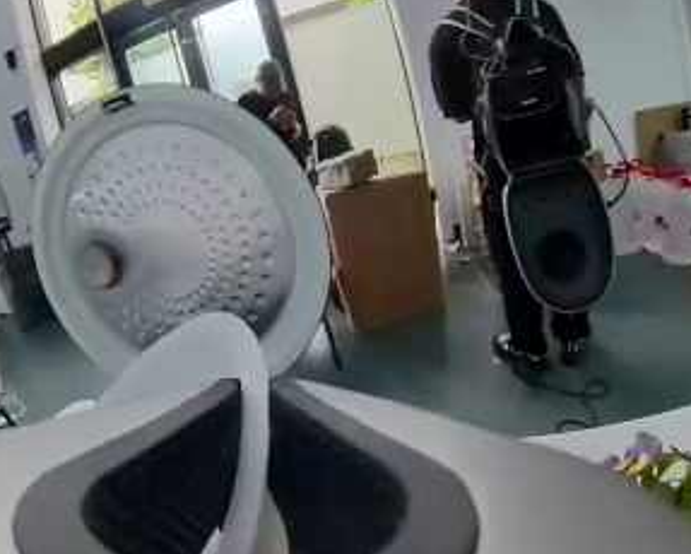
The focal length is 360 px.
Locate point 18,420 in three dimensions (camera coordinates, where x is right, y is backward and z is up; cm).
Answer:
(-188.4, -163.3, -98.5)

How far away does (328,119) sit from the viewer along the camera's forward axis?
279.8cm

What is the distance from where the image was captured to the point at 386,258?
190.9cm

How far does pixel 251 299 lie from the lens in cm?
28.2

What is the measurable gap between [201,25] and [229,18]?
277 mm

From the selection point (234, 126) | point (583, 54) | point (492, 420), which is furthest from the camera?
point (583, 54)

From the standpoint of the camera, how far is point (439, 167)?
263.4 cm

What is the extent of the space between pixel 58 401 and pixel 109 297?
229.1 cm

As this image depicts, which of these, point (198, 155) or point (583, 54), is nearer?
point (198, 155)

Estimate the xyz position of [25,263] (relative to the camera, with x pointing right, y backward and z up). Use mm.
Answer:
(-3309, -2912, -7)

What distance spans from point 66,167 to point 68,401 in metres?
2.274

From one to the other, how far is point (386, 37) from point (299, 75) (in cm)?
76.7

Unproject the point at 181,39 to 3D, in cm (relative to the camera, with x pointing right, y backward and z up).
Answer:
(-137.5, -251.1, 206.4)

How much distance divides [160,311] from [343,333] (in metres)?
1.863

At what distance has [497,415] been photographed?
4.716ft

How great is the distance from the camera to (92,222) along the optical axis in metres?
0.247

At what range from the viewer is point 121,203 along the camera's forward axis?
24.4 centimetres

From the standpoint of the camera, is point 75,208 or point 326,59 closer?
point 75,208

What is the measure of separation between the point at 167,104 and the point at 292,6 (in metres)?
3.006

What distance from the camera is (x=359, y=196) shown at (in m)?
1.739

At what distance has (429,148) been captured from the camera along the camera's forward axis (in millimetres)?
2578

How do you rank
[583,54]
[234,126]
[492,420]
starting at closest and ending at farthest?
[234,126]
[492,420]
[583,54]

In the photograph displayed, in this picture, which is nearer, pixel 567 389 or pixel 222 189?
pixel 222 189
